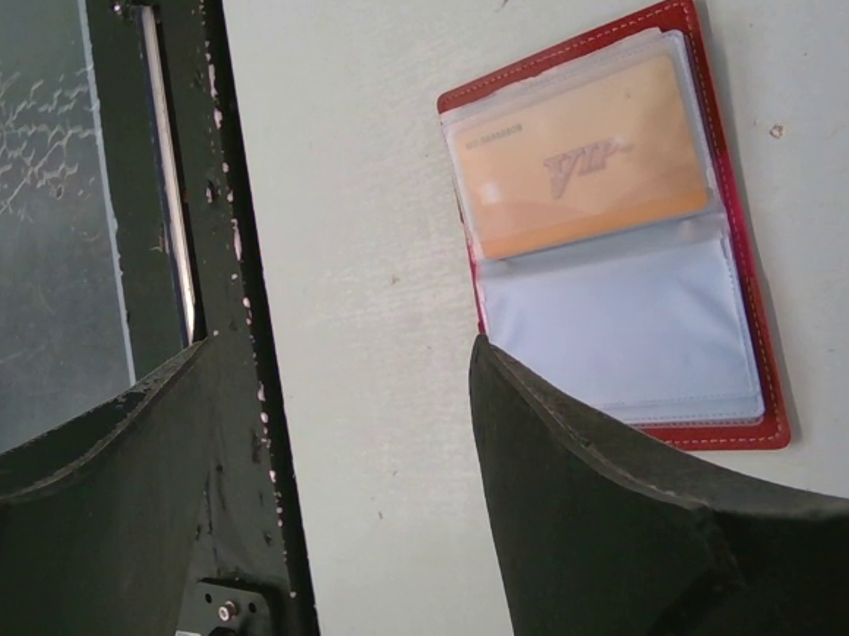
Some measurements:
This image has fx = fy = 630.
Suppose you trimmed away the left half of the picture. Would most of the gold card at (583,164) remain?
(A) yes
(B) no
(A)
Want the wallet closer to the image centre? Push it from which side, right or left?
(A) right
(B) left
(A)
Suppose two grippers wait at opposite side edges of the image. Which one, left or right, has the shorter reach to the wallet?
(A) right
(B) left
(A)
